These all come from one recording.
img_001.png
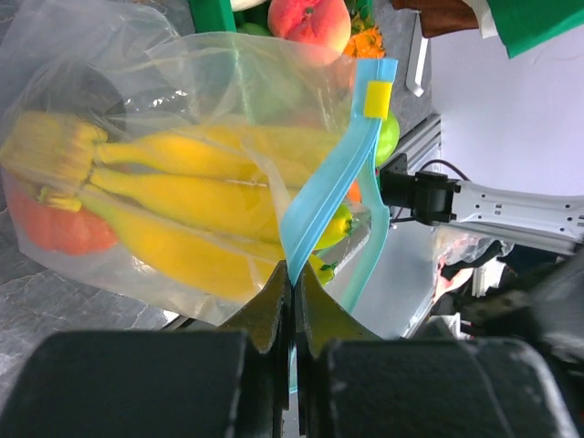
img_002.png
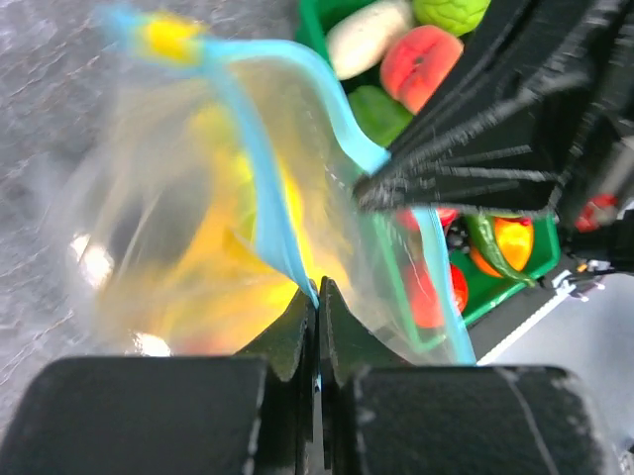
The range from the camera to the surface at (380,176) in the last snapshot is 16.1 cm.
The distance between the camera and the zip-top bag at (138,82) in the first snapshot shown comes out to 28.0 cm.
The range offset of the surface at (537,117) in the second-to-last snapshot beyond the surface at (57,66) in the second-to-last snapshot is 47.6 cm.
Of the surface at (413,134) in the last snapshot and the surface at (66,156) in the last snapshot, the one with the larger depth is the surface at (66,156) in the last snapshot.
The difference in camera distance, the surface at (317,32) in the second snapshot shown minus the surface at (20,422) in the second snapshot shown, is 30.2 cm.
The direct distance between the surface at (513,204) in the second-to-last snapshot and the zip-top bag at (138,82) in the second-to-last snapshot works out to 52.6 cm.
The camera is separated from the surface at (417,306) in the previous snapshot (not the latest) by 101.8 cm.
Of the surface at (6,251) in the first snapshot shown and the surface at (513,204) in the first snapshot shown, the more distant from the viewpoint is the surface at (513,204) in the first snapshot shown.
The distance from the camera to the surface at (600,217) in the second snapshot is 14.6 cm.
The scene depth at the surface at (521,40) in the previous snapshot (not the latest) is 48.0 cm.
